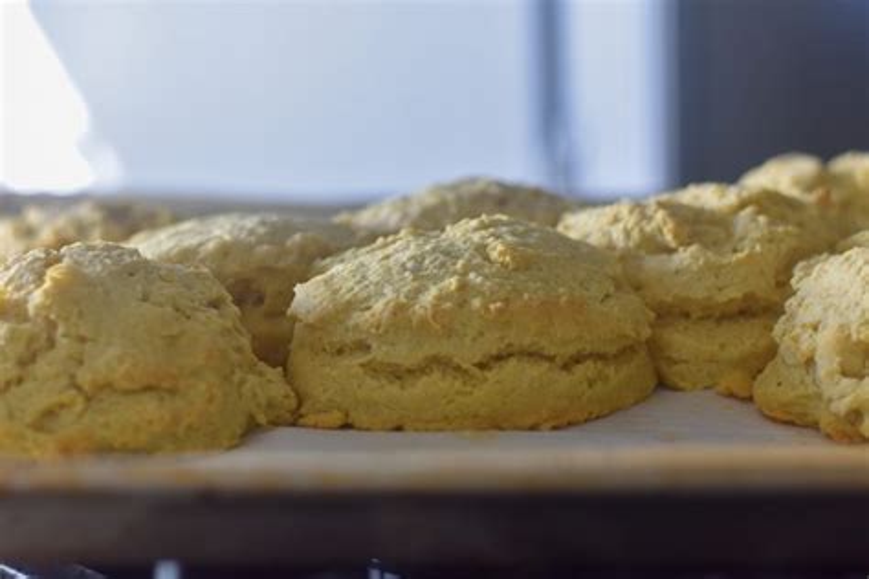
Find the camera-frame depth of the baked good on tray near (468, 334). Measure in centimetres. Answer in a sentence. The camera sees the baked good on tray near (468, 334) at a depth of 33.8 cm.
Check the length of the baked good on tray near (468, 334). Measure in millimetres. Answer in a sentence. Along its longest axis, the baked good on tray near (468, 334) measures 68 mm.
